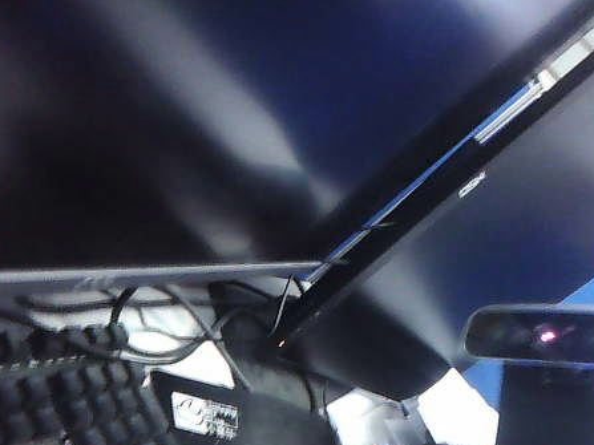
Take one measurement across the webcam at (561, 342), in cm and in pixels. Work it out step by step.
True size ≈ 2.5 cm
Edge pixels: (561, 366), (563, 305)
Size in the image = √((563 − 561)² + (366 − 305)²) = 61 px
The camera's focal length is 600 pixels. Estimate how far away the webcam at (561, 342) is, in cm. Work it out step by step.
Distance = focal length × true size ÷ size in the image = 600 × 2.5 ÷ 61 = 24.6 cm
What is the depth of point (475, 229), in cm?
58.7
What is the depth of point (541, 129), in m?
0.515
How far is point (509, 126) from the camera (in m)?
0.520
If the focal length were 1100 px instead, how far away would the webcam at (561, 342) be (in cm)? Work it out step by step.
Distance = focal length × true size ÷ size in the image = 1100 × 2.5 ÷ 61 = 45.1 cm
